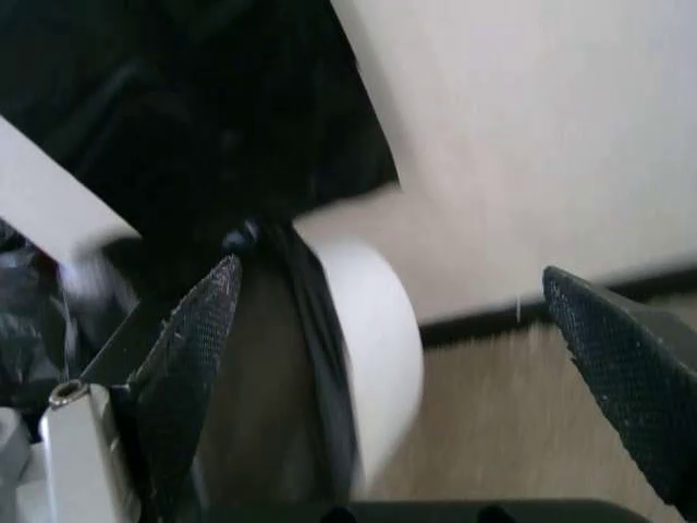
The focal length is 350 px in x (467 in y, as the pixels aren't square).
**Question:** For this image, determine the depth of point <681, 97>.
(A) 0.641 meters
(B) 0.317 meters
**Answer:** B

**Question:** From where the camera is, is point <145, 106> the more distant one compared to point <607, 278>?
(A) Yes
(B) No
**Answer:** B

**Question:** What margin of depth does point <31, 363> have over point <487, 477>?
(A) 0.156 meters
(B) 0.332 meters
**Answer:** A

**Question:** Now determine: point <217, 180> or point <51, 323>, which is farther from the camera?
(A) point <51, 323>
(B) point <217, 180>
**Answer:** A

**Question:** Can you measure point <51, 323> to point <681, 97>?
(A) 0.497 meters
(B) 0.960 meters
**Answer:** B

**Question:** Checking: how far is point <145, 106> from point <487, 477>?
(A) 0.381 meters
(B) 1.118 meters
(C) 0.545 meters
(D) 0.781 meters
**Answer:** C

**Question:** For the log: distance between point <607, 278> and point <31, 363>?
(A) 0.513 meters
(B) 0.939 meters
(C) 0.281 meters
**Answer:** B

